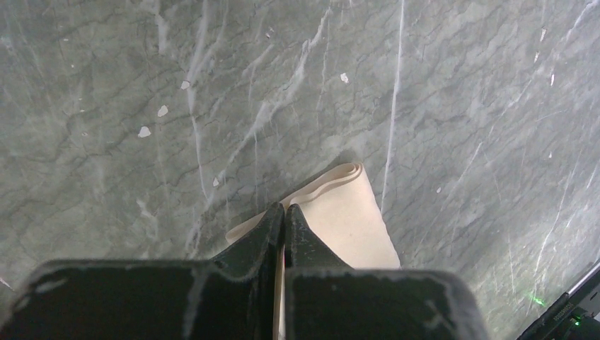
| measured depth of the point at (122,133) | 11.5 centimeters |
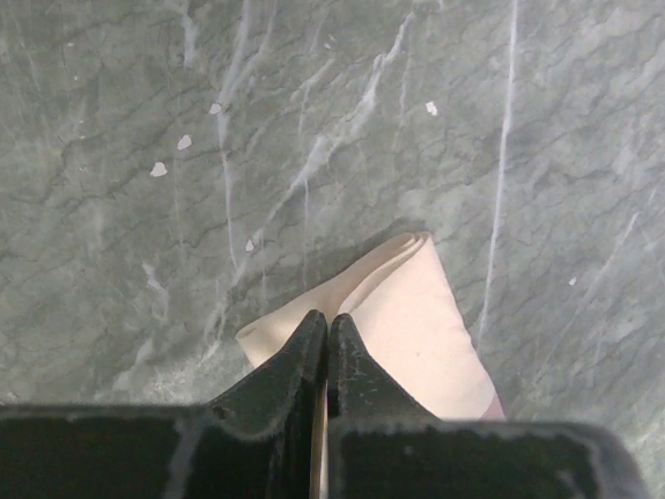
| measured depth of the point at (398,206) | 17.9 centimeters |
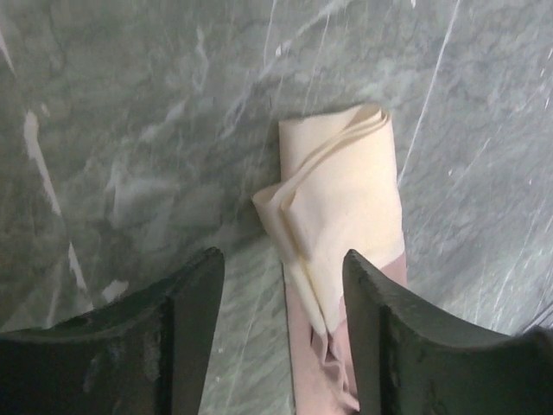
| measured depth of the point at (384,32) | 16.6 centimeters |
